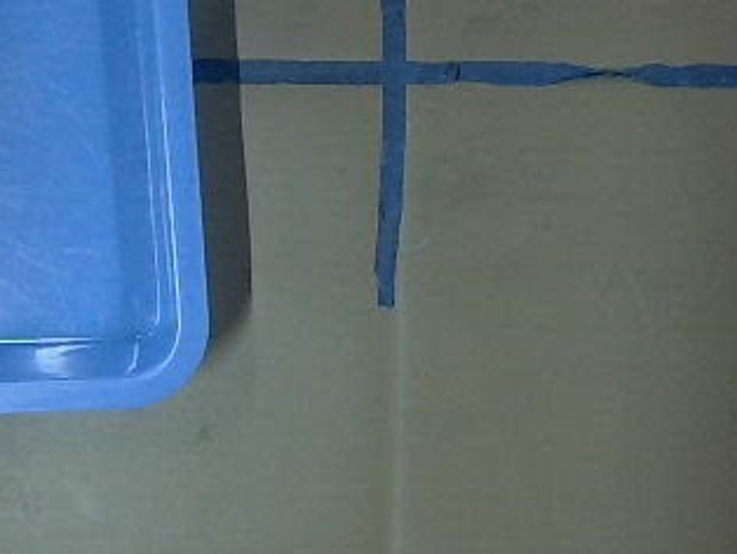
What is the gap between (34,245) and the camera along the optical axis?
476mm

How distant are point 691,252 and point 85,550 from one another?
1.003 feet

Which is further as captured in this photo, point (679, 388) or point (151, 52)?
point (679, 388)

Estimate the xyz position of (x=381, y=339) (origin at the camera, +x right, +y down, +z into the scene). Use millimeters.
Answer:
(6, 28, 485)

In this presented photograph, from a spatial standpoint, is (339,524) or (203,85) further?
(339,524)

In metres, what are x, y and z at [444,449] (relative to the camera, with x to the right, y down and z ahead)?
(0.035, 0.078, 0.496)

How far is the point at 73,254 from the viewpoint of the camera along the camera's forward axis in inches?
18.76

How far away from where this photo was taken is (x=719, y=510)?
502mm

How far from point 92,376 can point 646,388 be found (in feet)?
0.796

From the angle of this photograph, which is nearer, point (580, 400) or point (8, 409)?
point (8, 409)

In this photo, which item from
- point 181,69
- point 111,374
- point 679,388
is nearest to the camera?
point 181,69

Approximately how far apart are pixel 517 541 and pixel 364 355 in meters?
0.114

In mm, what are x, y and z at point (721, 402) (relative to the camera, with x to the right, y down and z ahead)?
(160, 57, 491)

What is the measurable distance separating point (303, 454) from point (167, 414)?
0.064 metres

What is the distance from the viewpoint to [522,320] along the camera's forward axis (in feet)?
1.586

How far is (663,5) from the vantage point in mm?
456

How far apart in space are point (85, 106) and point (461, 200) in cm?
16.5

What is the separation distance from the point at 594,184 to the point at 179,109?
0.587 ft

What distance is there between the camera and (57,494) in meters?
0.501

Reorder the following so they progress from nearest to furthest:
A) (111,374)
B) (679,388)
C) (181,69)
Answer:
(181,69) < (111,374) < (679,388)

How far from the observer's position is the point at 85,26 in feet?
1.499

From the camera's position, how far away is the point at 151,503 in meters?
0.501

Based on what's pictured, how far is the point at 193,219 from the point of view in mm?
445
